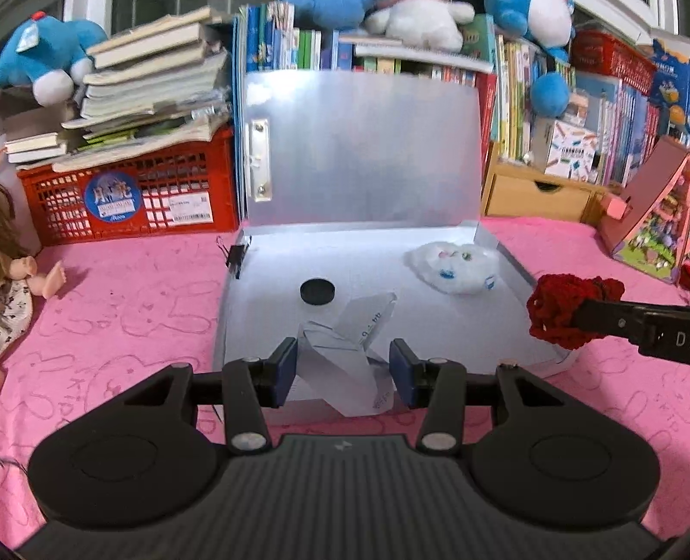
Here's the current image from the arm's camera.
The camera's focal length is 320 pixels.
<question>Does the width of the black disc seen at (317, 290) exceed 0.02 metres?</question>
<answer>yes</answer>
<question>In three-dimensional space, how far apart are the red crate seen at (192, 168) and the black disc seen at (317, 290)? [metres]</question>
<answer>~0.228 metres</answer>
